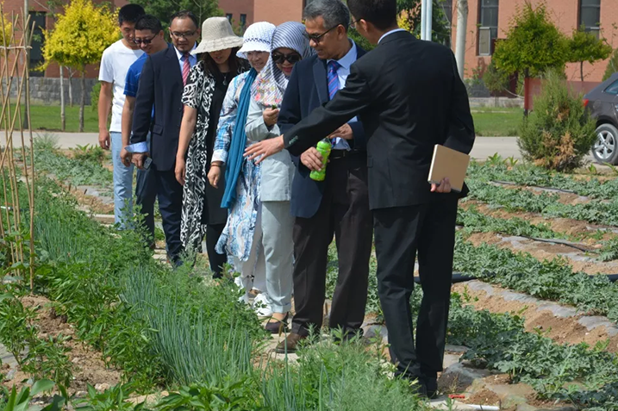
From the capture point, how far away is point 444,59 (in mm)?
7071

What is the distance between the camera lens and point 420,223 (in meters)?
7.03

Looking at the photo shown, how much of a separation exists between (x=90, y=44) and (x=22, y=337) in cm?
3389

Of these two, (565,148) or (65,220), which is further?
(565,148)

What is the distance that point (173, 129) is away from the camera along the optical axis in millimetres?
11310

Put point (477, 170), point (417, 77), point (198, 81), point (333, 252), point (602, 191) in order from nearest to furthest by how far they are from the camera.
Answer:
point (417, 77) → point (198, 81) → point (333, 252) → point (602, 191) → point (477, 170)

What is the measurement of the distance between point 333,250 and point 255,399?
749 centimetres

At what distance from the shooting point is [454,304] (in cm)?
955

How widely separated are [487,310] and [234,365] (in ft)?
13.0

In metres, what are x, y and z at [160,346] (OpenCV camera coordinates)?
(-0.64, 0.61, 6.86)

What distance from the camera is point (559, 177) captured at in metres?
19.7

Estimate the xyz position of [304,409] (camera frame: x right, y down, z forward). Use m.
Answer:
(-0.01, 0.67, 5.27)

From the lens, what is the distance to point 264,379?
5620mm

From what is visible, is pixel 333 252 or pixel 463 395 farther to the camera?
pixel 333 252

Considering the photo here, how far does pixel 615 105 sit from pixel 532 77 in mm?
22968

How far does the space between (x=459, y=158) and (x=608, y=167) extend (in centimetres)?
1894

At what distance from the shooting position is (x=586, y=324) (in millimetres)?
9094

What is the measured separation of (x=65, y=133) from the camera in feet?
124

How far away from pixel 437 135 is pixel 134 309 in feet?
5.33

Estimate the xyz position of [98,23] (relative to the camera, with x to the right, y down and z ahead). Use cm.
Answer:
(-545, -471, 4129)

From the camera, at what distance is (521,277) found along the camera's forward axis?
10.6 m

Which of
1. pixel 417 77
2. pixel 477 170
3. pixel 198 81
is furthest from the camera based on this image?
pixel 477 170

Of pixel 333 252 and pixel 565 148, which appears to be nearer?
pixel 333 252
